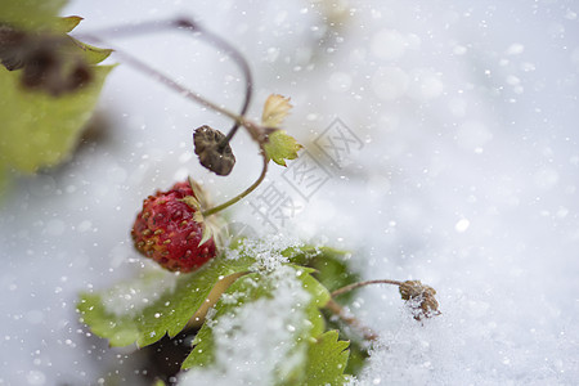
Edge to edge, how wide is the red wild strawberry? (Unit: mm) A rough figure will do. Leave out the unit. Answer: 12
